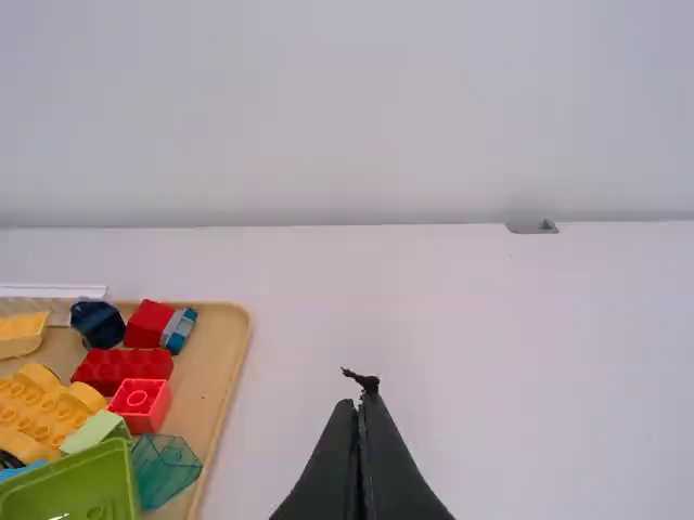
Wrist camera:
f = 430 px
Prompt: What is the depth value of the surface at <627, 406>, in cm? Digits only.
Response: 32.1

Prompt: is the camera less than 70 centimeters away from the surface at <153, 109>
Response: Yes.

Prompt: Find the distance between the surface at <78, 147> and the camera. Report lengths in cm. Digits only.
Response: 52.9

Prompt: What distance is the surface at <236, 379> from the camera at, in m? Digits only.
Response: 0.343

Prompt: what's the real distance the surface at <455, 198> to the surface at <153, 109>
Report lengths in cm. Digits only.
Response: 40.1

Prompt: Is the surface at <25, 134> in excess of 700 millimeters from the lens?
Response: No.

